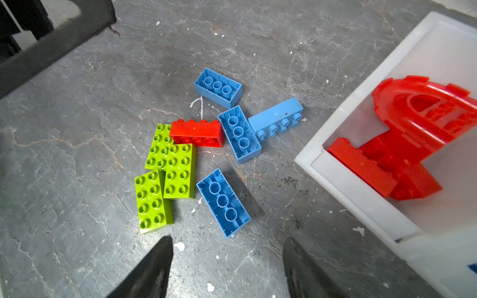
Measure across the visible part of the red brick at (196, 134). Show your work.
Real size ≈ 3.4 cm
Edges: (196, 146), (197, 121)
Size in pixels = √((197 − 196)² + (146 − 121)²) = 25 px
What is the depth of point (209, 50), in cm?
29.2
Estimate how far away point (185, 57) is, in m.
0.29
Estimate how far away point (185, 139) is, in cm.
22.4
